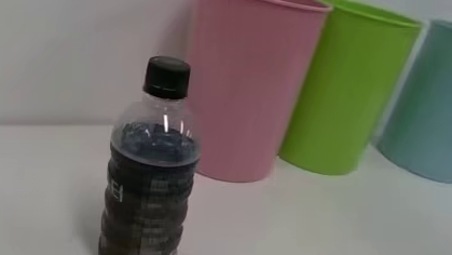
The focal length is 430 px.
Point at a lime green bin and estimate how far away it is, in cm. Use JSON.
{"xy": [351, 86], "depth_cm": 55.0}
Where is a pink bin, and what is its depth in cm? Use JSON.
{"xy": [251, 80], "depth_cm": 47.2}
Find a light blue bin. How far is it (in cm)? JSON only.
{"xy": [420, 106], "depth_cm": 65.6}
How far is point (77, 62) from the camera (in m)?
0.550
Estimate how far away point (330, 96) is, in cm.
56.0
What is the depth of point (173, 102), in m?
0.300
